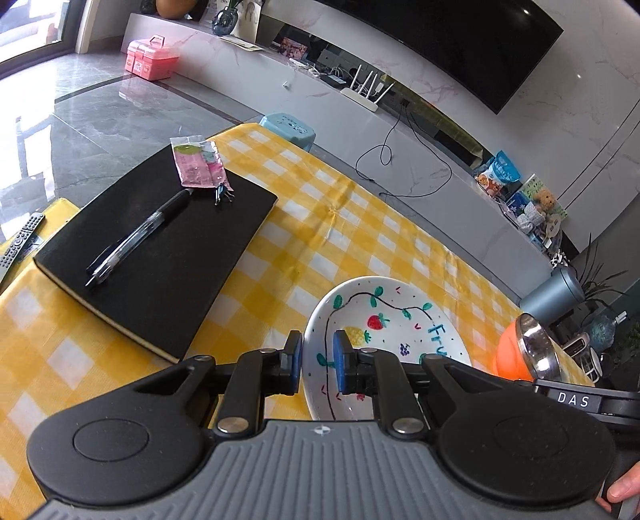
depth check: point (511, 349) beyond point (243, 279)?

yes

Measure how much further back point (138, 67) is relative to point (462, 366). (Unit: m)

0.996

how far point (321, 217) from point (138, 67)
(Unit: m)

1.558

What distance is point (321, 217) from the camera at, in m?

0.360

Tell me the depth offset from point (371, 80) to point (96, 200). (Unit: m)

-1.106

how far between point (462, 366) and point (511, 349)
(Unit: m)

0.295

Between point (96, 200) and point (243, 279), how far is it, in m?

0.148

